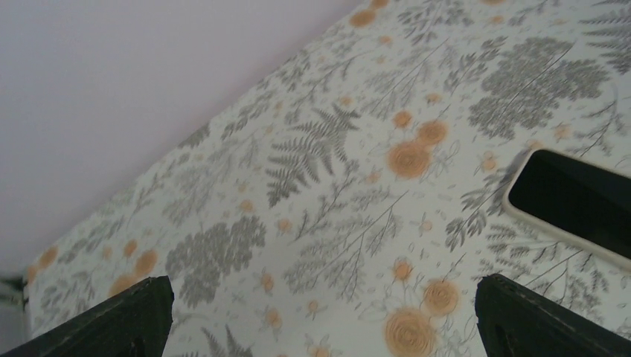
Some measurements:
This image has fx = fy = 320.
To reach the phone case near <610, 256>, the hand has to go right.
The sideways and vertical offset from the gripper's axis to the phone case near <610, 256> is 8.7 in to the right and 3.4 in down.
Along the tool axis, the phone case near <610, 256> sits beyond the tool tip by 5.0 in.
